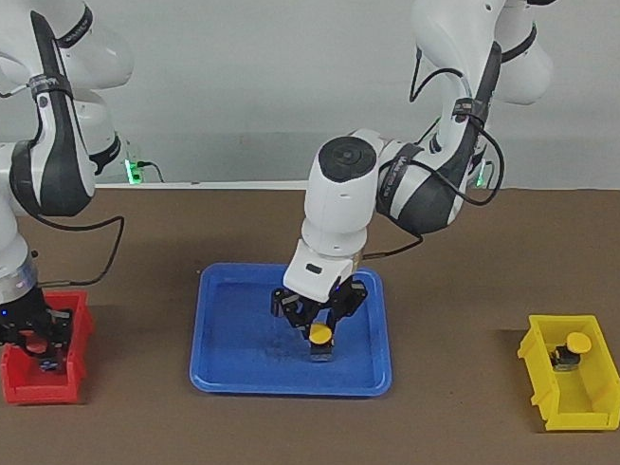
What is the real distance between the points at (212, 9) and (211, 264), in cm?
83.7
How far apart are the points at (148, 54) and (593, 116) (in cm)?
142.1
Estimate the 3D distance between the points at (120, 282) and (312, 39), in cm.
96.5
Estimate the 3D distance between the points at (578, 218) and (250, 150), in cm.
107.9
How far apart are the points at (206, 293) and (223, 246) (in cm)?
13.6
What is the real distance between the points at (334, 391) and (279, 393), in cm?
9.0
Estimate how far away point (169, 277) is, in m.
1.103
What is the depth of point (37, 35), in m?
0.729
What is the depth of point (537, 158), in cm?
202.9
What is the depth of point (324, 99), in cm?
179.8
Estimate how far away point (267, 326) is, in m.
1.042
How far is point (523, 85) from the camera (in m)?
1.101
